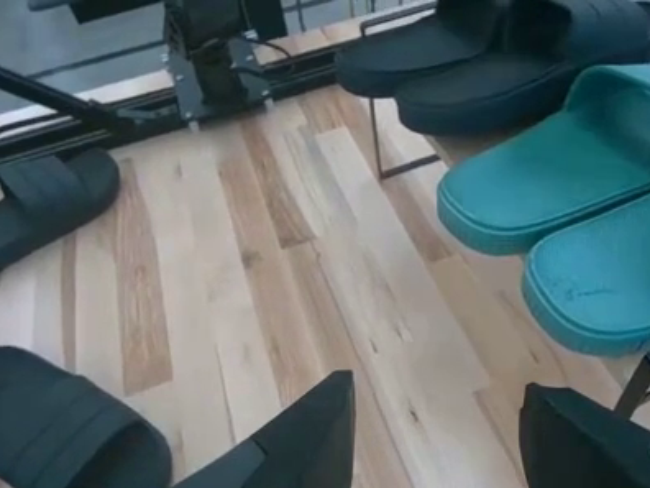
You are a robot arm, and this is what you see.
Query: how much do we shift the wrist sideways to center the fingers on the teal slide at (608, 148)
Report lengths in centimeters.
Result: Roughly 14.2 centimeters to the right.
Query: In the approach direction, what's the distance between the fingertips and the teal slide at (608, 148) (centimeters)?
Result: About 28.4 centimeters.
